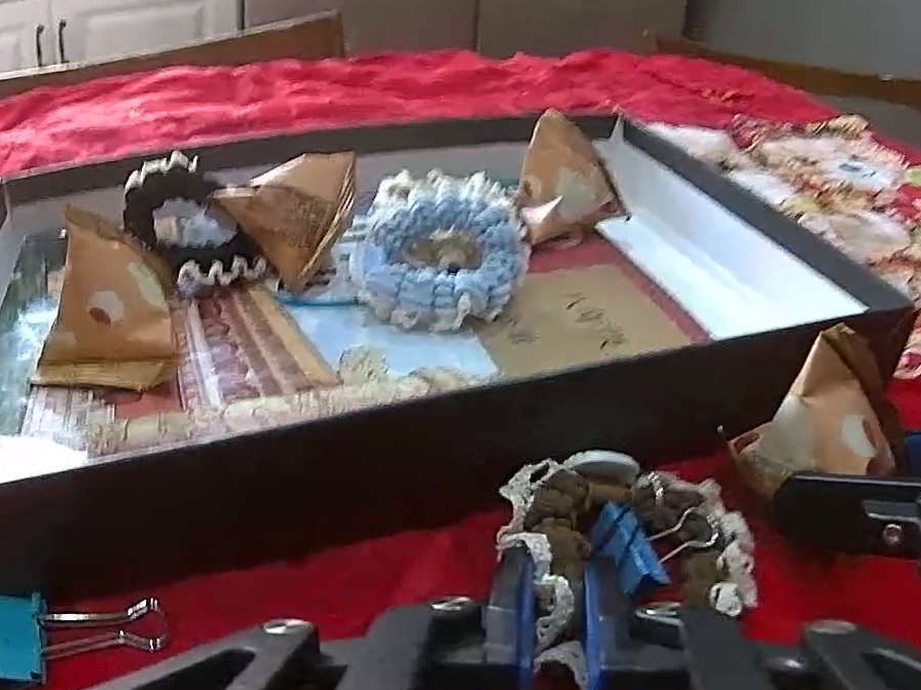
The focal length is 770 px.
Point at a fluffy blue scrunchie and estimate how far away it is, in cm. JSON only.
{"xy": [409, 292], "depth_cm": 25.6}
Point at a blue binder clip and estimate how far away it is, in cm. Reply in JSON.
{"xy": [14, 649], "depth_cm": 13.7}
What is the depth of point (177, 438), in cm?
20.3
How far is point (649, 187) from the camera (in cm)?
37.6
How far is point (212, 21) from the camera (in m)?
1.46
